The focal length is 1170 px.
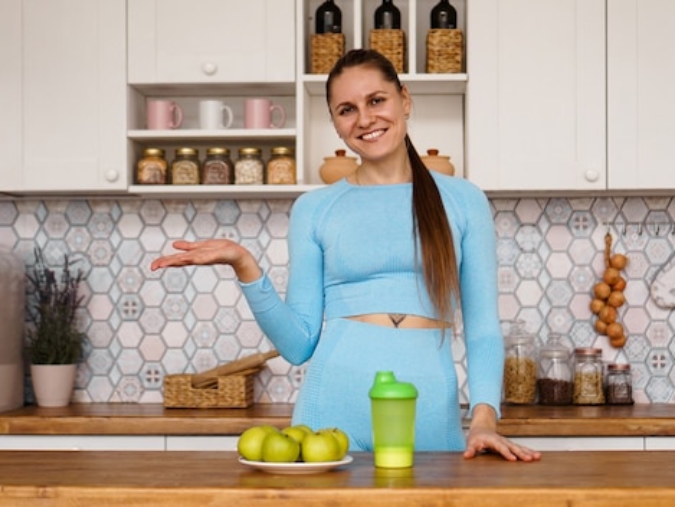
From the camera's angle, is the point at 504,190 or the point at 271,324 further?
the point at 504,190

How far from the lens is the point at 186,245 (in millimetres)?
1971

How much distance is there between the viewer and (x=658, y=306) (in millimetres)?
3898

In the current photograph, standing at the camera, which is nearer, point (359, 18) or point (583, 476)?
point (583, 476)

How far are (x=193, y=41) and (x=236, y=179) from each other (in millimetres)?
445

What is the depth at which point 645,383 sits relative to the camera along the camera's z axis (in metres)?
3.89

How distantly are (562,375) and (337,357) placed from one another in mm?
1608

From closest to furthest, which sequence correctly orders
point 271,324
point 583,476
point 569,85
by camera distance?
point 583,476
point 271,324
point 569,85

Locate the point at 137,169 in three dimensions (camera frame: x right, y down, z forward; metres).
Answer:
(-0.63, -0.27, 3.72)

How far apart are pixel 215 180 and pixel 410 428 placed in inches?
76.8

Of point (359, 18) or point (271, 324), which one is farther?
point (359, 18)

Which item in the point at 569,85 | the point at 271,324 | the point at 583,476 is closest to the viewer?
the point at 583,476

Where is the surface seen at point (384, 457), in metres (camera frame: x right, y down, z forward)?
(0.08, 0.32, 1.86)

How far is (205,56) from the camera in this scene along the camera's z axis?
3.62 meters

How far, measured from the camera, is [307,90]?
146 inches

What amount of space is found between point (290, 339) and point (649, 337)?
1905mm

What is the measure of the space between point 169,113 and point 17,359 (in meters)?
0.95

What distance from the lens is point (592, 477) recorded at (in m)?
1.77

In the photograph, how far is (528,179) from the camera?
355 cm

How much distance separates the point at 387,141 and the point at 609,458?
75 centimetres

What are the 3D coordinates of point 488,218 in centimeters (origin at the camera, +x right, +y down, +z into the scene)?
(31, -7, 237)

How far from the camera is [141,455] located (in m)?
2.03

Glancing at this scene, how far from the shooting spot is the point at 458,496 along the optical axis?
1661 mm
